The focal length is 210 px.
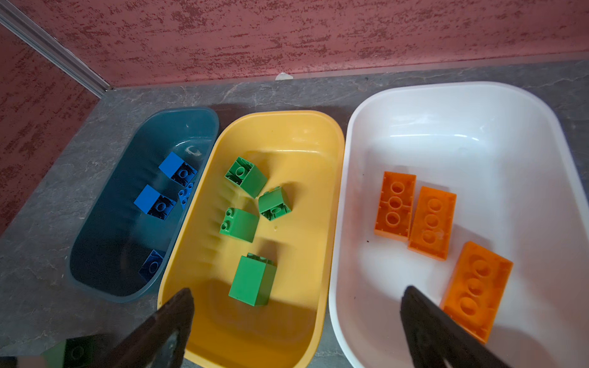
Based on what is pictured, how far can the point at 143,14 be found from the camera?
0.379m

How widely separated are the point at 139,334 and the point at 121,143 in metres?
0.514

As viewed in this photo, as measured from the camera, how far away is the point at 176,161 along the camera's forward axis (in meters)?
0.329

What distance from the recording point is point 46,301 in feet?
1.103

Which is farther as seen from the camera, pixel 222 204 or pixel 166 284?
pixel 222 204

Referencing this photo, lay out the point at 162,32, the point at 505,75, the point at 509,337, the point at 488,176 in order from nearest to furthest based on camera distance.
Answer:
the point at 509,337
the point at 488,176
the point at 505,75
the point at 162,32

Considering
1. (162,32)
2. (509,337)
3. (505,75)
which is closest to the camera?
(509,337)

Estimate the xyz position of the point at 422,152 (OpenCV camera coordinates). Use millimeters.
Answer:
(152, -35, 253)

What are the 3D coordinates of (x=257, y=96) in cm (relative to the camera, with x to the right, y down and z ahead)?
(-6.8, -15.0, 38.7)

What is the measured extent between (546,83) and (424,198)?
7.98 inches

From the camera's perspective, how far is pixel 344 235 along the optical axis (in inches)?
7.60

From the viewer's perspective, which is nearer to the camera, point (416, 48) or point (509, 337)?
point (509, 337)

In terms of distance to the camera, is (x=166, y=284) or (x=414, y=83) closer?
(x=166, y=284)

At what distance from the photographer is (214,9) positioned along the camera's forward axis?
337mm

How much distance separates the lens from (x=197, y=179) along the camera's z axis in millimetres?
256

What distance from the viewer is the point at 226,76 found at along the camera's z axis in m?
0.466

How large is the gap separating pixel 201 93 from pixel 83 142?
1.065 feet

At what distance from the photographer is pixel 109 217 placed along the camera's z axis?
30.8cm

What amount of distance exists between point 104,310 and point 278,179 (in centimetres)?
29.7

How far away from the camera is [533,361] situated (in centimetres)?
16.0

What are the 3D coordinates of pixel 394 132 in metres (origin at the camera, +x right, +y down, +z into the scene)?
(0.124, -0.060, 0.262)

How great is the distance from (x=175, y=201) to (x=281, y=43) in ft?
0.985

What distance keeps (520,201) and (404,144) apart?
0.376ft
